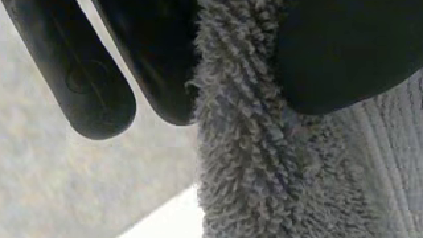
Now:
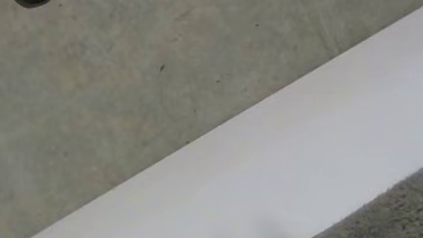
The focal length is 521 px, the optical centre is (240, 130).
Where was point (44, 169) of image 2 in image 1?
out of view
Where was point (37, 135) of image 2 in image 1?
out of view
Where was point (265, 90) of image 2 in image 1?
[166, 197]
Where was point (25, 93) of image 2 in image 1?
out of view
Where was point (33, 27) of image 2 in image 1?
out of view
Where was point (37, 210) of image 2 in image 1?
out of view
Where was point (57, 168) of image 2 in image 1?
out of view
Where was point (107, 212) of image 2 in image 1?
out of view
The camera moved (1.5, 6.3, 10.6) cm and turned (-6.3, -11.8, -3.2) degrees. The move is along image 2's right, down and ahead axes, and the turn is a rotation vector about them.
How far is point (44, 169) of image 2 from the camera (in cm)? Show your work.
Same point in image 1: out of view, so can't triangulate
Estimated depth ≈ 63.6 cm
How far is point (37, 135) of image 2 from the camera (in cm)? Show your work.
Same point in image 1: out of view, so can't triangulate
Estimated depth ≈ 62.5 cm
